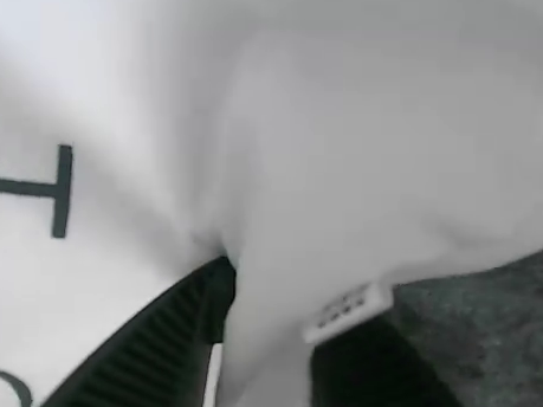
Camera distance of the spot at pixel (x=78, y=304)? Measure in centimetres. Roughly is fine.
16cm
Quick sanity check: the spot at pixel (x=427, y=395) more than 20cm out from the camera? True or false?
False
Give an estimate of the distance between the spot at pixel (x=427, y=395) and the spot at pixel (x=116, y=258). Measure in centimetres. Roughly is fine.
9cm
Is the spot at pixel (x=485, y=366) nearer to the camera than the spot at pixel (x=116, y=258), or the other way round?
The spot at pixel (x=485, y=366)
Can you tell if the spot at pixel (x=493, y=304) is more than 6cm away from the camera? True or false?
True
What's the camera's distance to the spot at pixel (x=140, y=226)? Measure in centimetres. Roughly is fine.
15cm
Tell me the distance from the viewpoint to the spot at pixel (x=206, y=299). Measure in centimetres. Roughly is fine.
14cm
